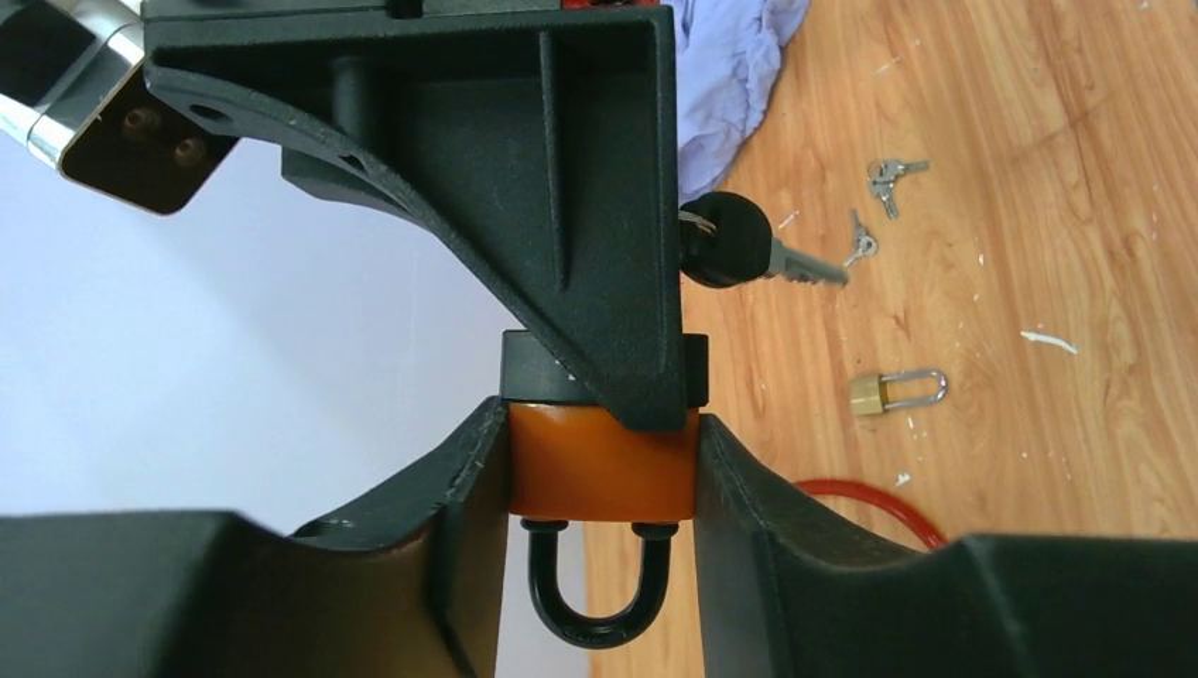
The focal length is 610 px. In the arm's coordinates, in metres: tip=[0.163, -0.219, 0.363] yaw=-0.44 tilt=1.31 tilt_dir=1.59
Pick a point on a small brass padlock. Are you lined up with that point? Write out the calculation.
Small brass padlock: at (870, 403)
Spot straight below the gripper: (1167, 450)
Gap right in the picture ~ -0.168 m
Gap up in the picture ~ 0.035 m
Picture right, in the arm's axes = (cos(yaw), sin(yaw)) = (cos(-0.44), sin(-0.44)) = (0.905, -0.426)
Picture up, in the arm's axes = (-sin(yaw), cos(yaw)) = (0.426, 0.905)
Move = gap right * picture right + gap up * picture up = -0.168 * (0.905, -0.426) + 0.035 * (0.426, 0.905) = (-0.137, 0.103) m
New position = tip + move = (0.163, -0.219) + (-0.137, 0.103) = (0.026, -0.116) m
Distance to move = sqrt((-0.137)**2 + 0.103**2) = 0.171 m
Lined up (within 0.02 m)? 0.171 >= 0.02, so no
